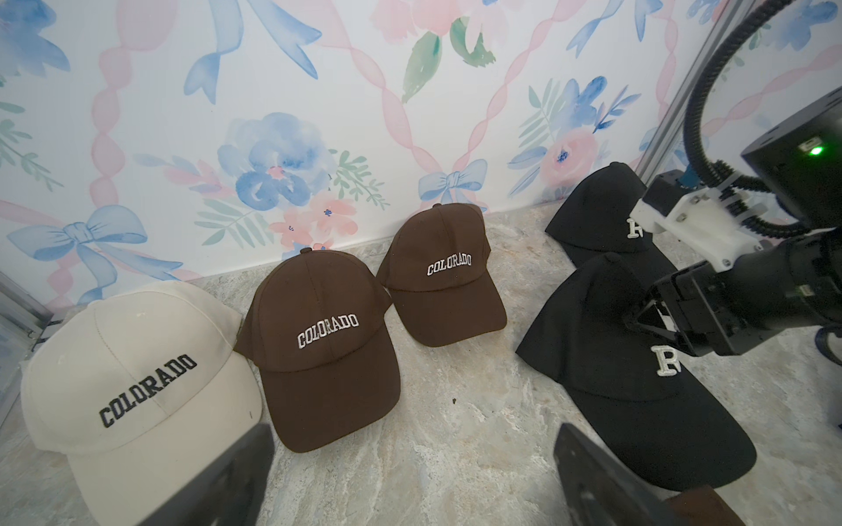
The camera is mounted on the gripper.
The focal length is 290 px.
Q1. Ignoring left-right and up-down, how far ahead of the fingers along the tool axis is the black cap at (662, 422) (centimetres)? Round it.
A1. About 16 centimetres

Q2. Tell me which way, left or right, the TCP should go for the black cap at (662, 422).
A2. Right

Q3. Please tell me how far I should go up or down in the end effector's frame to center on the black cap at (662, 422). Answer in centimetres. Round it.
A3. Down by 21 centimetres

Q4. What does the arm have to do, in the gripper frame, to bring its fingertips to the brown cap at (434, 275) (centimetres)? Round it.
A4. Right by 3 centimetres, down by 12 centimetres and forward by 32 centimetres

